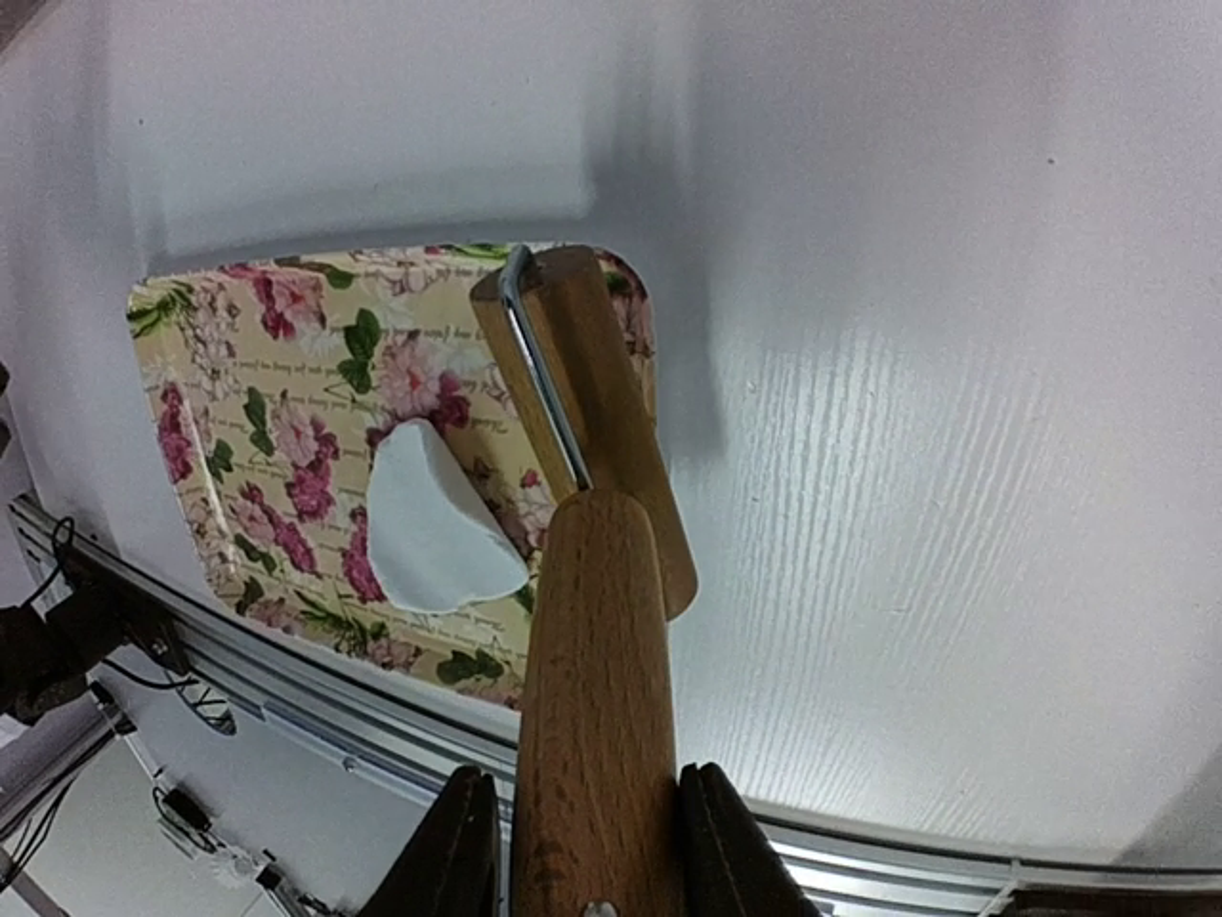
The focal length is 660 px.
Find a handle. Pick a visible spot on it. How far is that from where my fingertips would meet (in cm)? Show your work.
Where the fingertips would meet: at (612, 789), depth ≈ 9.4 cm
Handle: at (596, 753), depth ≈ 8.4 cm
Ahead = object depth − fingertip depth = 8.4 − 9.4 = -1.0 cm
Right of the fingertips ≈ -0.2 cm
Down from the fingertips ≈ -1.1 cm
Total distance = √(ahead² + right² + down²) = √((-1.0)² + (-0.2)² + (-1.1)²) = 1.5 cm
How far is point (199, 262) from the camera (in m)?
0.282
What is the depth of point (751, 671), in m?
0.262
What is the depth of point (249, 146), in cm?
24.2
